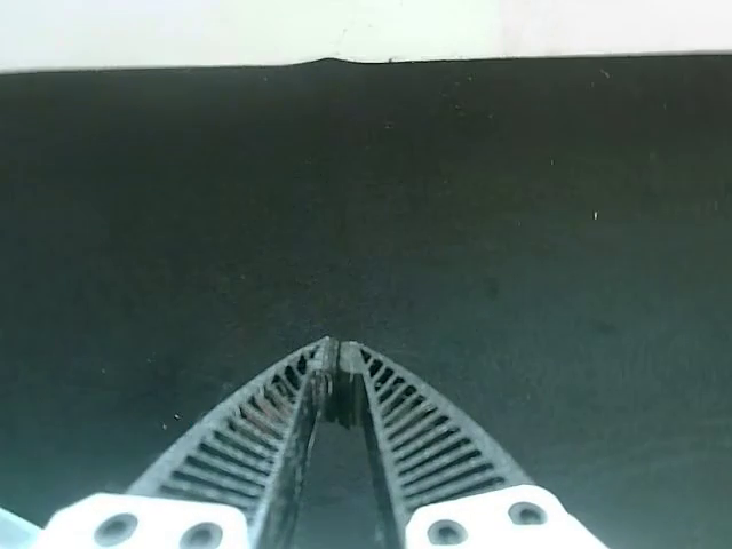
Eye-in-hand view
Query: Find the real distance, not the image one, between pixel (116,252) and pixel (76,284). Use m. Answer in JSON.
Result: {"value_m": 0.026}
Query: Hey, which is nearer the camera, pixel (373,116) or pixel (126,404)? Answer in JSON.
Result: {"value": "pixel (126,404)"}
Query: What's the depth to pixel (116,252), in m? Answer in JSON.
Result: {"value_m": 0.284}
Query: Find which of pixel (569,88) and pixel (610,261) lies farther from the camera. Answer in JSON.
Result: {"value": "pixel (569,88)"}
